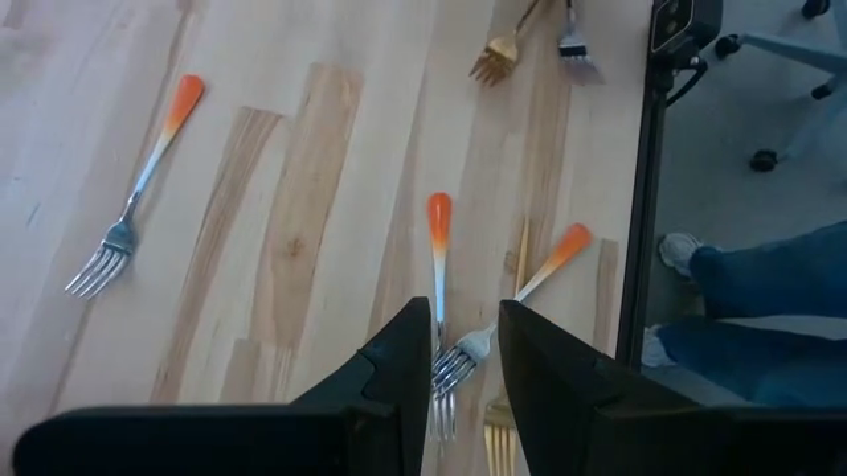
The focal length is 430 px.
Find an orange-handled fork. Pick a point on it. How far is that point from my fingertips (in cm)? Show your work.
Where the fingertips would meet: pixel (467, 317), depth ~ 11.0 cm
Orange-handled fork: pixel (107, 263), depth ~ 29.3 cm
Forward = object depth - fingertip depth = 29.3 - 11.0 = 18.3 cm
Right of the fingertips ~ -23.0 cm
Down from the fingertips ~ -0.4 cm
Total distance = sqrt(forward**2 + right**2 + down**2) = sqrt(18.3**2 + (-23.0)**2 + (-0.4)**2) = 29.4 cm
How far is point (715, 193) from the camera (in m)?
1.279
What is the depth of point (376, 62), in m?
0.341
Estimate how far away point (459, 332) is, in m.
0.315
